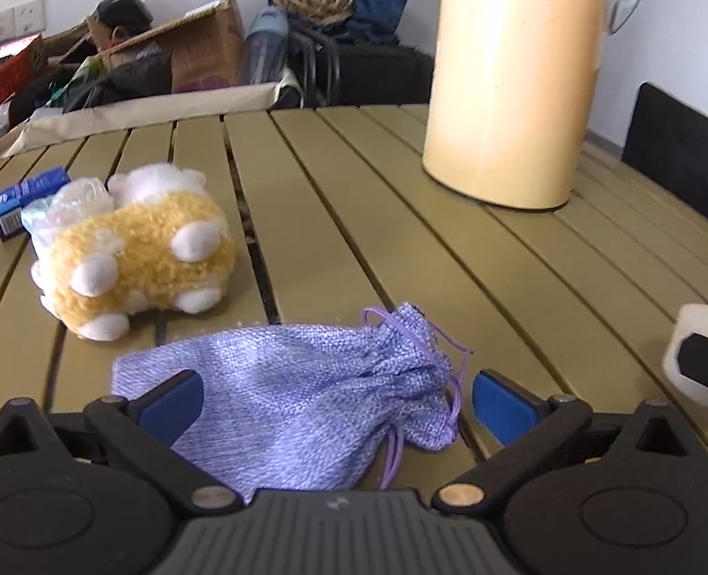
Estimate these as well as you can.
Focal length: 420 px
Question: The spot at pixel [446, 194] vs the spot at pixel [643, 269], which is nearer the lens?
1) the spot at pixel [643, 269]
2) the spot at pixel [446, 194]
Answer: 1) the spot at pixel [643, 269]

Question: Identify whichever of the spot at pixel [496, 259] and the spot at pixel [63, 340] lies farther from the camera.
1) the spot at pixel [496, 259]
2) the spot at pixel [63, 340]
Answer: 1) the spot at pixel [496, 259]

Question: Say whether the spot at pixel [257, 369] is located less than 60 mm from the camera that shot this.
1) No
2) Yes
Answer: 1) No

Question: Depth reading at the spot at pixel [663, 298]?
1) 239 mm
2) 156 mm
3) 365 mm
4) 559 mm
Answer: 1) 239 mm

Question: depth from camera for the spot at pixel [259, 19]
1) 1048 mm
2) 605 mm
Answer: 2) 605 mm

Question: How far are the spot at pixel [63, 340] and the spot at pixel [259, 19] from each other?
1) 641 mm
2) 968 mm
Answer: 1) 641 mm

